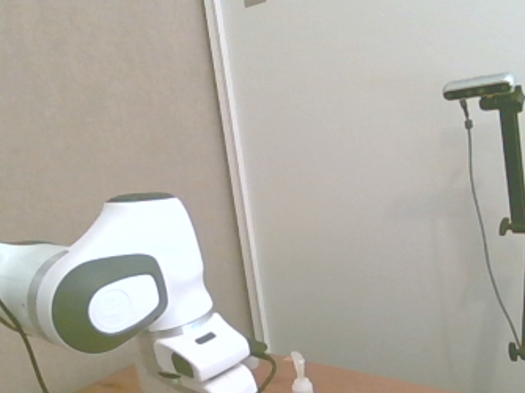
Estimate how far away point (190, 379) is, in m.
0.614
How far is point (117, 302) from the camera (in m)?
0.544
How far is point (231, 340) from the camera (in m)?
0.614
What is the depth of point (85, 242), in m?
0.563
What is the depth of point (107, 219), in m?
0.578
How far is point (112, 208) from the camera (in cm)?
58.5
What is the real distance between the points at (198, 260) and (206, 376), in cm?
11.8
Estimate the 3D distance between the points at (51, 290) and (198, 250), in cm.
15.3
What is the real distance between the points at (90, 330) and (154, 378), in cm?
19.3
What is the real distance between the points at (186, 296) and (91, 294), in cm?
11.1
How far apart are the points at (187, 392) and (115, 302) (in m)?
0.158
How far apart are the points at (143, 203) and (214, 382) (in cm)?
18.3
